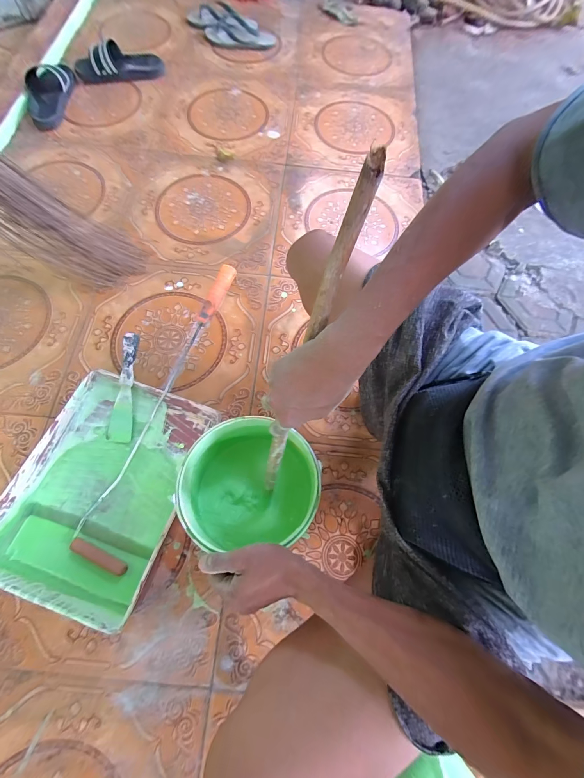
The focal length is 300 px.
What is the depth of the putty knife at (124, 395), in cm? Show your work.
Edge pixels: (128, 333), (119, 443)
True size across the view ≈ 21.1 cm
Apparent size = sqrt((128 - 119)^2 + (443 - 333)^2) = 110 px
Depth = focal length * true size / apparent size = 300 * 21.1 / 110 = 57.5 cm
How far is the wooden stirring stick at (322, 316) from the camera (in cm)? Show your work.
Edge pixels: (380, 147), (266, 474)
True size across the view ≈ 38.6 cm
Apparent size = sqrt((380 - 266)^2 + (474 - 147)^2) = 346 px
Depth = focal length * true size / apparent size = 300 * 38.6 / 346 = 33.5 cm
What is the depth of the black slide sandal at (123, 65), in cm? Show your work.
Edge pixels: (73, 70), (163, 63)
True size across the view ≈ 29.2 cm
Apparent size = sqrt((163 - 73)^2 + (70 - 63)^2) = 90 px
Depth = focal length * true size / apparent size = 300 * 29.2 / 90 = 97.3 cm
